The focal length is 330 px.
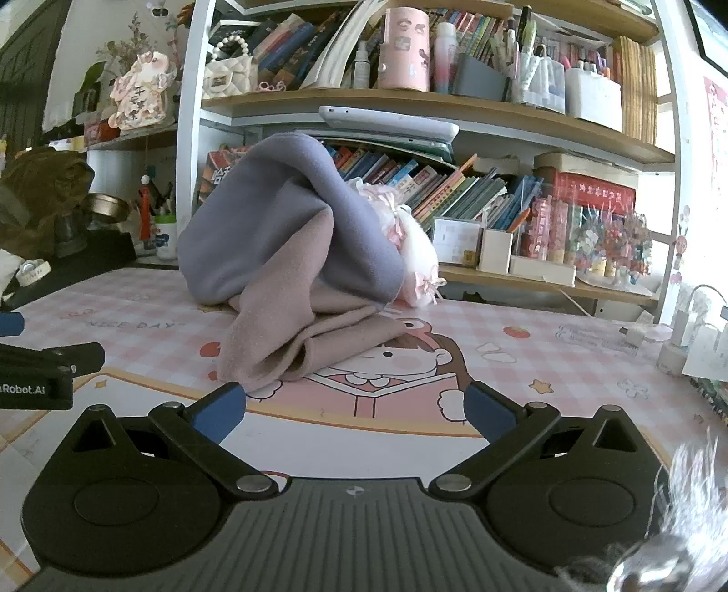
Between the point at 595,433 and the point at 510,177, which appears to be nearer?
the point at 595,433

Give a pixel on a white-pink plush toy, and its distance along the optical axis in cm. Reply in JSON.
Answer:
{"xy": [412, 246], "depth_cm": 45.3}

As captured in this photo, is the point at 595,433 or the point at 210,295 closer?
the point at 595,433

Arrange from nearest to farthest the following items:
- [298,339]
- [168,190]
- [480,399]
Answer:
[480,399] < [298,339] < [168,190]

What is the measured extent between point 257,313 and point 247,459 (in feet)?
0.39

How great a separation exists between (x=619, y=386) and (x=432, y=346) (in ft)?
0.73

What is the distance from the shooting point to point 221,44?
495mm

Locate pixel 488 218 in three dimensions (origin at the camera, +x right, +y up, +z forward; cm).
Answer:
(24.6, 15.3, 56.8)

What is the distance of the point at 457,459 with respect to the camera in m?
0.20

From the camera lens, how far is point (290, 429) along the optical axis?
0.732 feet

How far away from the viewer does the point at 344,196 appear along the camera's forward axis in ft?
1.15

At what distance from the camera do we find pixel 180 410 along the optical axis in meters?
0.09

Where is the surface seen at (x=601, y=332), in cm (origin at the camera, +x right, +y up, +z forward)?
(38.0, -4.4, 41.6)

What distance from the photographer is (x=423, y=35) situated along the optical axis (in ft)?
1.39

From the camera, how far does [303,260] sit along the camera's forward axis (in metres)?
0.30

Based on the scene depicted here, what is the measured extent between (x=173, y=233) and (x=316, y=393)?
58.2 centimetres

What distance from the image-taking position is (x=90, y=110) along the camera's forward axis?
2.666 ft

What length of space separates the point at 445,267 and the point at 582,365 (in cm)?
30.2
